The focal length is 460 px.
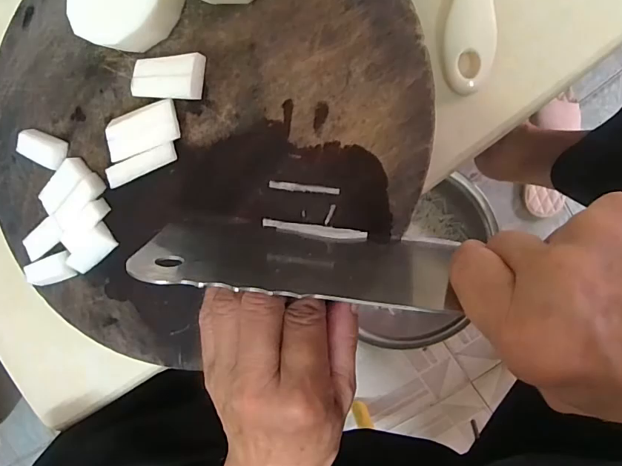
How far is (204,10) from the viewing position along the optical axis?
23.6cm

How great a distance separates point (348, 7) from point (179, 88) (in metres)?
0.101

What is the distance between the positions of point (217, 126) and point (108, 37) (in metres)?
0.080

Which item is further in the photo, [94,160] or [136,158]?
[94,160]

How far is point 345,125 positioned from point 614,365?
0.567 ft

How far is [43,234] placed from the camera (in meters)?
0.260

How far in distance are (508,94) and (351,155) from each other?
109 mm

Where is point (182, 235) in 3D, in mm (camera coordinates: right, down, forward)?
(-74, 2, 258)

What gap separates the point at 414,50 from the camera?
22.0 centimetres

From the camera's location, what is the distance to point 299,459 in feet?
0.708

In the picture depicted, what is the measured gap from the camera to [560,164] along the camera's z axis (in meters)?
0.411

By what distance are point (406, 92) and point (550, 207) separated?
1.894 ft

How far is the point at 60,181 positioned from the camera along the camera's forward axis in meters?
0.252

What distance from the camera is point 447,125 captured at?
0.260 m

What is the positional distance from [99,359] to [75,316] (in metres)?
0.062

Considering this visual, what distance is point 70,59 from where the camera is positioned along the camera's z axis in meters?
0.257

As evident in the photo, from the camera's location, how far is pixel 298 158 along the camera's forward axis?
24.0 cm

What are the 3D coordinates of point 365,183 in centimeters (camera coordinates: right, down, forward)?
(2.8, -2.6, 23.5)

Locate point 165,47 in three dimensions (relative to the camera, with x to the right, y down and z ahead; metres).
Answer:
(-0.088, -0.107, 0.244)
